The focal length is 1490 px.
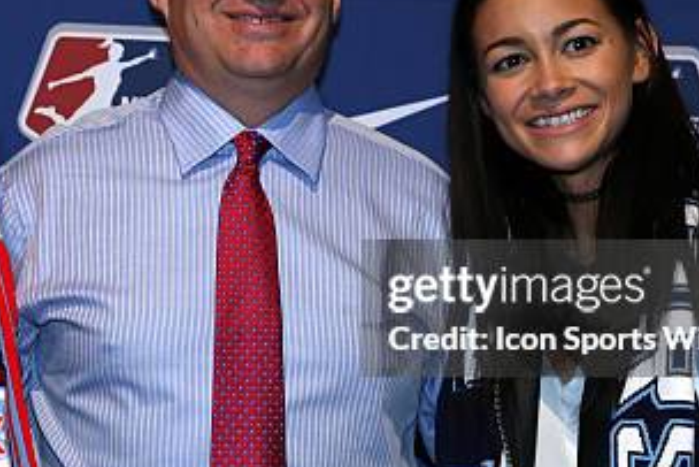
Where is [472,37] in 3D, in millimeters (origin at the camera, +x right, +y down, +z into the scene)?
(192, -306, 2342)

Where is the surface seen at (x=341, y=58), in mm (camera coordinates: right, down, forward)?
(-15, -327, 2790)

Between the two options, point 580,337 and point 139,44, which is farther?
point 139,44

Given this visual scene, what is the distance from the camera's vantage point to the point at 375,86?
281 cm

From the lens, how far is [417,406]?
246 centimetres

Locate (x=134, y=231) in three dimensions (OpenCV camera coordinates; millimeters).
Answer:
(-337, -3, 2326)

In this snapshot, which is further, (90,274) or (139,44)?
(139,44)

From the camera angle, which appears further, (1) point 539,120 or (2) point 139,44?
(2) point 139,44

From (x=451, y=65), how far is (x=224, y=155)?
1.29ft

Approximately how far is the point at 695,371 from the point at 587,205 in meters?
0.31

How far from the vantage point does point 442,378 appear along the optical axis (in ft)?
8.02

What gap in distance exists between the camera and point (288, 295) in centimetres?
233

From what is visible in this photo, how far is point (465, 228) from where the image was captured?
2378mm

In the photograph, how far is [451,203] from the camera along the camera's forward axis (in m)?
2.41

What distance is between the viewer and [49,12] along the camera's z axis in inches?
106

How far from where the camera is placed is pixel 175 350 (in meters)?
2.26

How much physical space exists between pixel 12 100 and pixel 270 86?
0.59m

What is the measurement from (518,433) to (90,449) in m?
0.64

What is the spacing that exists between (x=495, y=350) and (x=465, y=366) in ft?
0.28

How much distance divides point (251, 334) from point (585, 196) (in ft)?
1.84

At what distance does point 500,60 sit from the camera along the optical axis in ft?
7.52
